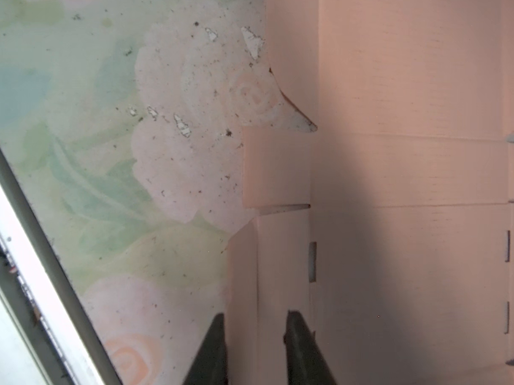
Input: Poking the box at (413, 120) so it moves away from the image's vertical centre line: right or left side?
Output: left
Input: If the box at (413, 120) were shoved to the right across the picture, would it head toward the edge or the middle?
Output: the edge
